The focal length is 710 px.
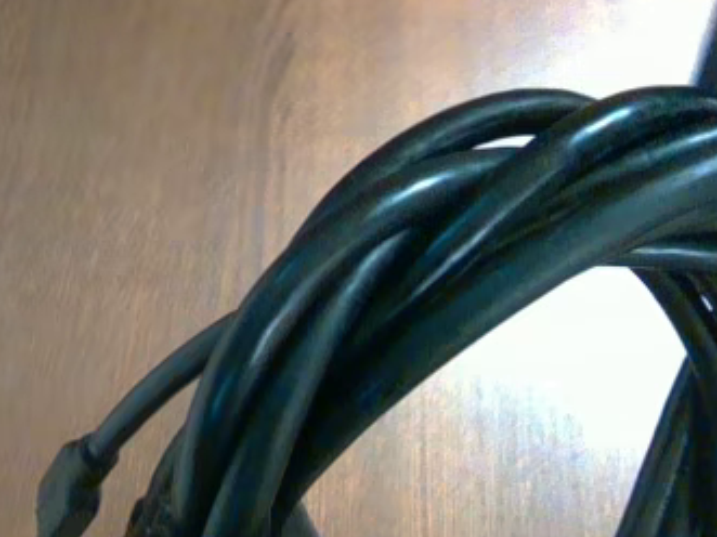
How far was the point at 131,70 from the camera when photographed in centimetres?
39.5

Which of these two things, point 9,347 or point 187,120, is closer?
point 9,347

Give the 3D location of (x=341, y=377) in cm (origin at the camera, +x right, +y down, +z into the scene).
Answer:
(-0.2, 1.2, 7.7)

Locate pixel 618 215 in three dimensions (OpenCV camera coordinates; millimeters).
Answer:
(26, -5, 78)

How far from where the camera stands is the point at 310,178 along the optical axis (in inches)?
15.03

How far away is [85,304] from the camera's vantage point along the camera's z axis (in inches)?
13.03

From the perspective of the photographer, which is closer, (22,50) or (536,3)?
(22,50)

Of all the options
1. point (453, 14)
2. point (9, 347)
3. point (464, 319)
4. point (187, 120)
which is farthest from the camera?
point (453, 14)

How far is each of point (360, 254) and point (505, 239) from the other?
0.02 metres

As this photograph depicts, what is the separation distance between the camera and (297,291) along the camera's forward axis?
7.5 cm

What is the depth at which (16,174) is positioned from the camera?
355 millimetres

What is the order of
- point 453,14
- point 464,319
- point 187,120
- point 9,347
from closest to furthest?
point 464,319 → point 9,347 → point 187,120 → point 453,14

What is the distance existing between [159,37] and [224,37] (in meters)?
0.04

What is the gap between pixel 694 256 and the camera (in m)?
0.09

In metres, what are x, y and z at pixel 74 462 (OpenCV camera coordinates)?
(-0.053, 0.036, 0.124)

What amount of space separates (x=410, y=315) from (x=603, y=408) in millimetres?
302

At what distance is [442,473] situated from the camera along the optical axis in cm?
32.6

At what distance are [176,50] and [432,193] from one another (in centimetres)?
36.8

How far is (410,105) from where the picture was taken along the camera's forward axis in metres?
0.41

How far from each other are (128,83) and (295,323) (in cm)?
35.8

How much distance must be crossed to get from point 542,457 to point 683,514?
229 mm

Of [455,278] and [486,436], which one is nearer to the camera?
[455,278]

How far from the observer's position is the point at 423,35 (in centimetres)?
43.7
